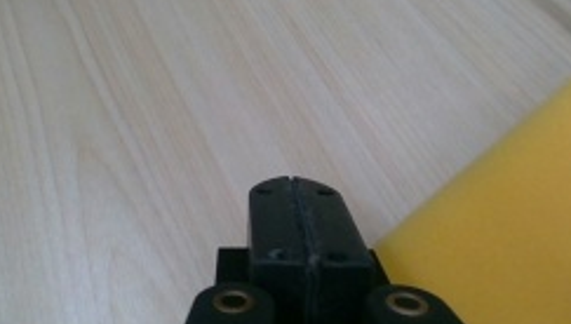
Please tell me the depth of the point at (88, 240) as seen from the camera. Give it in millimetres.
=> 148 millimetres
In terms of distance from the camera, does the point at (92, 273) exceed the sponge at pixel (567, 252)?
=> Yes
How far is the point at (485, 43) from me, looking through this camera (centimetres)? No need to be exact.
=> 16 centimetres
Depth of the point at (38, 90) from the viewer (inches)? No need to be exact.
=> 7 inches
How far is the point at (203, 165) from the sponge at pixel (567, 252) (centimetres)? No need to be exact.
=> 10 centimetres
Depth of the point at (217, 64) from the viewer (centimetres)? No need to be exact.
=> 17 centimetres
